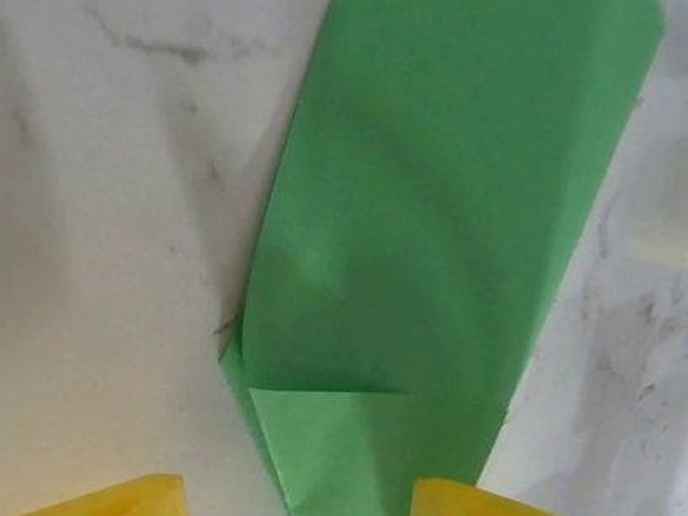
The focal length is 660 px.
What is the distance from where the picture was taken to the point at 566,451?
21.7 cm

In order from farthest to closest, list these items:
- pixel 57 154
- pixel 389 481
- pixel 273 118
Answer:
1. pixel 389 481
2. pixel 273 118
3. pixel 57 154

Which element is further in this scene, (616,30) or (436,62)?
(616,30)

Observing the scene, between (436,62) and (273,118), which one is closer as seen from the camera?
(273,118)

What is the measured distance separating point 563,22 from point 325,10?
69mm

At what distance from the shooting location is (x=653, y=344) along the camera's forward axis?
0.826ft

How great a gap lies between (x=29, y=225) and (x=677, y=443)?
13.03 inches

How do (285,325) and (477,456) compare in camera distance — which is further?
(477,456)

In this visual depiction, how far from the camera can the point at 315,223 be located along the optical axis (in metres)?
0.107

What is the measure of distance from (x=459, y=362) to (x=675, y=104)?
0.114 meters

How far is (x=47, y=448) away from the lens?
81 mm

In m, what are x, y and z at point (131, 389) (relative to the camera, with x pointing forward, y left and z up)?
(0.089, 0.030, -0.018)

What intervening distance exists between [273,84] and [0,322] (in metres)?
0.049

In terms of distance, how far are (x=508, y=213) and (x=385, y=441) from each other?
56mm

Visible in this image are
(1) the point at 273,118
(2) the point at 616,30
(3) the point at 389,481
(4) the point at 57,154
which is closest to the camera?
(4) the point at 57,154

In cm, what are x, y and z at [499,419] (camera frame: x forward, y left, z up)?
(16.9, -4.0, -4.2)

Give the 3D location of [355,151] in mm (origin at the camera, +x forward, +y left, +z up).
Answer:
(110, -2, 17)

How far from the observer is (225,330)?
0.099m

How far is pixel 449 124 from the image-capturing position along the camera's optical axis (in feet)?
0.412

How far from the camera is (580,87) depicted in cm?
15.7

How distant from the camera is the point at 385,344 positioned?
0.129 metres

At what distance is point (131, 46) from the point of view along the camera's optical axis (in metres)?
0.078
